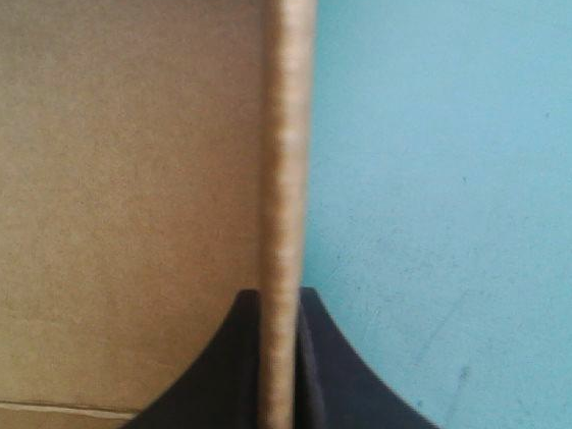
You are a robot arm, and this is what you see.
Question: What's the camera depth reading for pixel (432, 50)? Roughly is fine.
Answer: 0.43 m

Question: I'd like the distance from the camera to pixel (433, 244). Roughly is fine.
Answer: 0.39 m

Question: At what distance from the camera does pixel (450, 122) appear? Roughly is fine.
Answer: 0.42 m

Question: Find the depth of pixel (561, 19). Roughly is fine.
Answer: 0.43 m

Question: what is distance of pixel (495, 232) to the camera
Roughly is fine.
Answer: 0.39 m

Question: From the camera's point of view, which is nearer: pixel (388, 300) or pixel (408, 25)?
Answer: pixel (388, 300)

